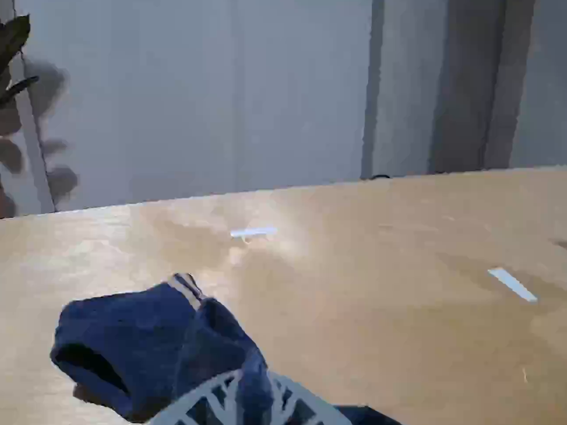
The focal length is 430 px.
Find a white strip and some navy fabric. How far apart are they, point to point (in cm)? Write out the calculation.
White strip: pixel (502, 276), depth: about 32.2 cm
Navy fabric: pixel (135, 352), depth: about 22.0 cm
Offset in the image plane: about 25.8 cm
Depth offset = 32.2 - 22.0 = 10.2 cm
Total distance = sqrt(offset in the image plane^2 + depth offset^2) = sqrt(25.8^2 + 10.2^2) = 27.7 cm
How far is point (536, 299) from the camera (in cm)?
29.3
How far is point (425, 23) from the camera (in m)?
1.763
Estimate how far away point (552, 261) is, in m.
0.341
